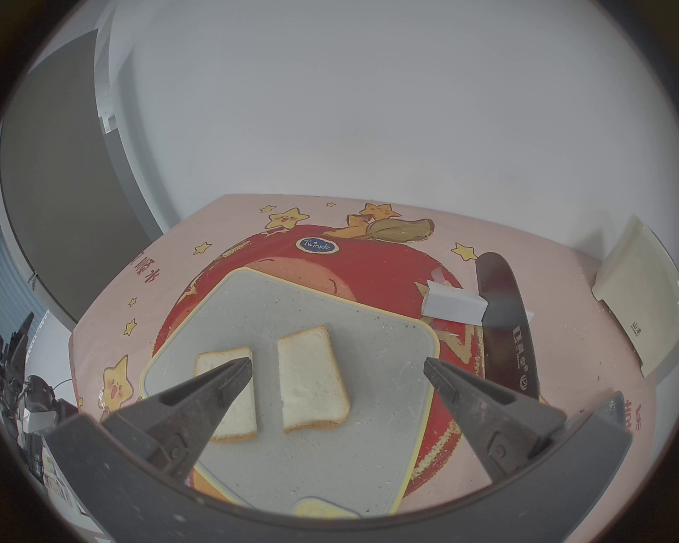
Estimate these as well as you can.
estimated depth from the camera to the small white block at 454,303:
15.2 cm
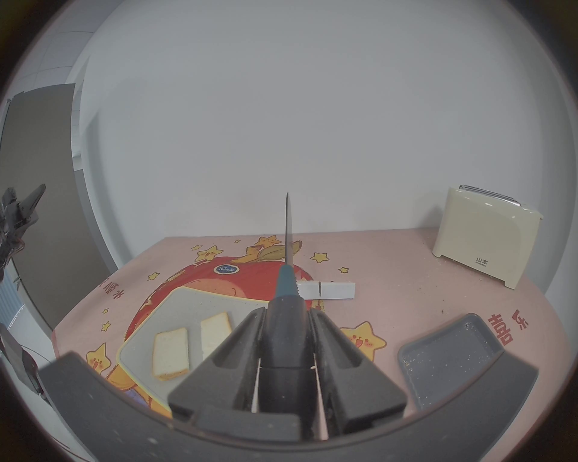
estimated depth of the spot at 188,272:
33.9 cm
